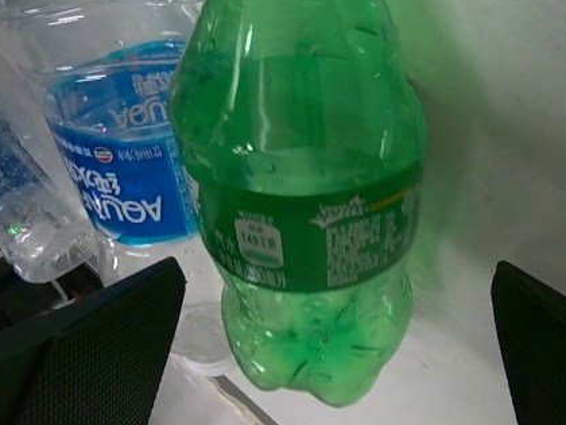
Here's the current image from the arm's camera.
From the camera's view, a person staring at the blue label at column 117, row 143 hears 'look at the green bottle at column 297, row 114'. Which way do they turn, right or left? right
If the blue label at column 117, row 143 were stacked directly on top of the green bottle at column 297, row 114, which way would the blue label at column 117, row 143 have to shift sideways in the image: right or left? right
